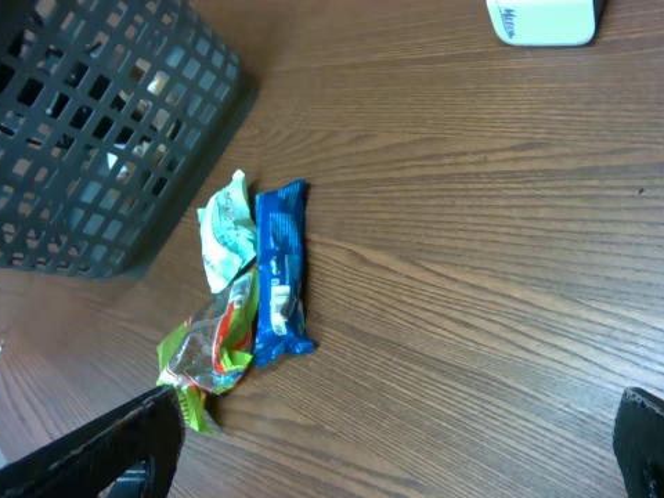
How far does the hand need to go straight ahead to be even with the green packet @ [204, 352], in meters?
Approx. 0.264 meters.

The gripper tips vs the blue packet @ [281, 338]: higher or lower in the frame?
Lower.

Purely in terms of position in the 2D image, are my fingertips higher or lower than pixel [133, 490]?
Higher.

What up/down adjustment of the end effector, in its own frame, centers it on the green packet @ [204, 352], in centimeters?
Down: 19.1 centimeters.

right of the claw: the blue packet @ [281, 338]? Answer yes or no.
No.

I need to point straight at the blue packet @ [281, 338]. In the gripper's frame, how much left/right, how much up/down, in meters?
Left: 0.106 meters, down: 0.174 meters.

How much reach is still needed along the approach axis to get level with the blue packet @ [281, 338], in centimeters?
Approx. 26.4 centimeters.

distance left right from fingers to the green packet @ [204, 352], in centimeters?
Left: 18.0 centimeters.

